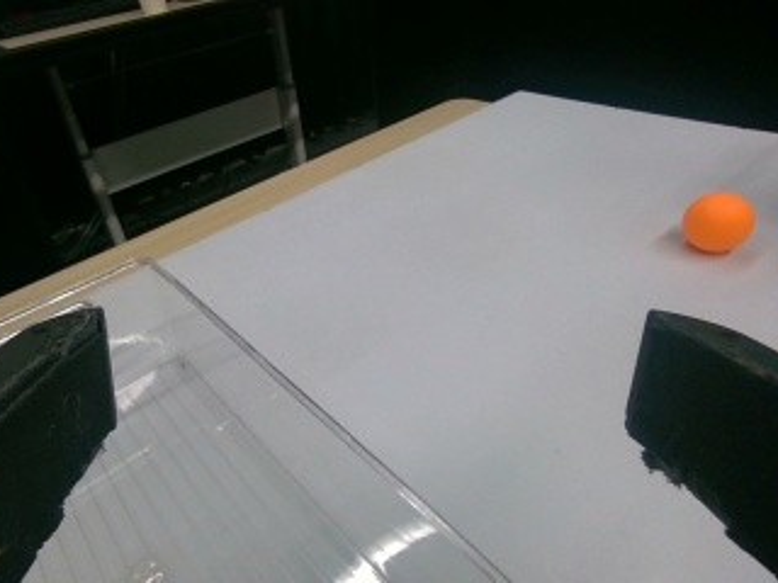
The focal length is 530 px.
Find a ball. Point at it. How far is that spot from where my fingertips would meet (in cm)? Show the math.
Where the fingertips would meet: at (371, 321), depth: about 11.2 cm
Ball: at (720, 222), depth: about 34.1 cm
Forward = object depth - fingertip depth = 34.1 - 11.2 = 22.9 cm
Right of the fingertips: about 25.1 cm
Down from the fingertips: about -5.1 cm
Distance = sqrt(forward^2 + right^2 + down^2) = sqrt(22.9^2 + 25.1^2 + (-5.1)^2) = 34.4 cm
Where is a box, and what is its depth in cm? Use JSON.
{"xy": [210, 474], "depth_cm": 26.8}
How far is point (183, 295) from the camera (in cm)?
27.0
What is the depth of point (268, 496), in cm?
25.3
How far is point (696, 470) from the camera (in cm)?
7.1
